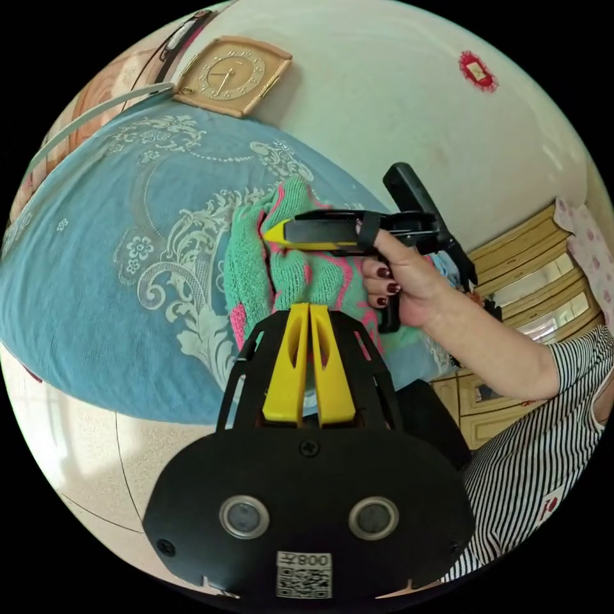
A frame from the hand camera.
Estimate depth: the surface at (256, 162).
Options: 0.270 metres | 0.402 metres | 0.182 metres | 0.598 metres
0.402 metres
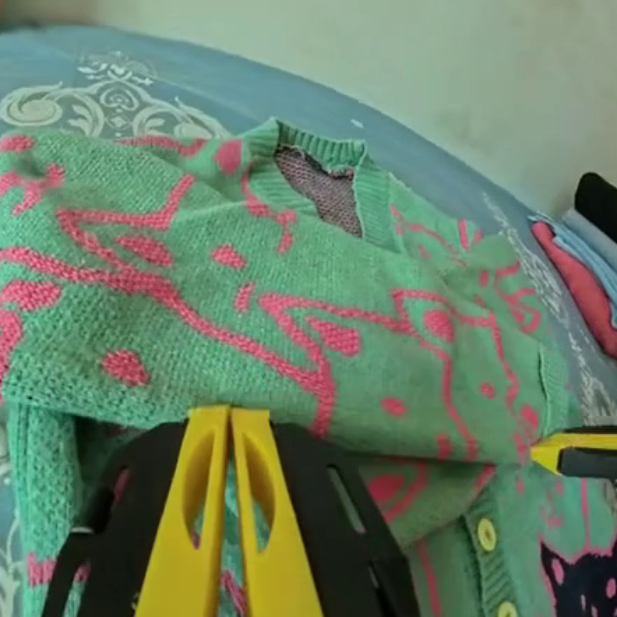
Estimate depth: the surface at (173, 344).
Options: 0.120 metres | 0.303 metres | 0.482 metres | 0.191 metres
0.191 metres
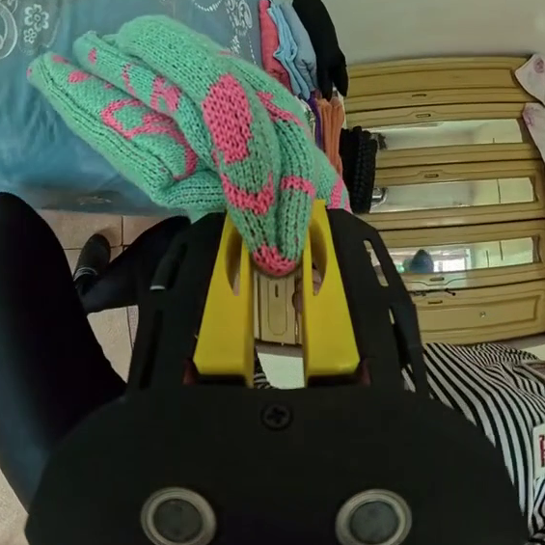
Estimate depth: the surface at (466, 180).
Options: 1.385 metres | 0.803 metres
1.385 metres
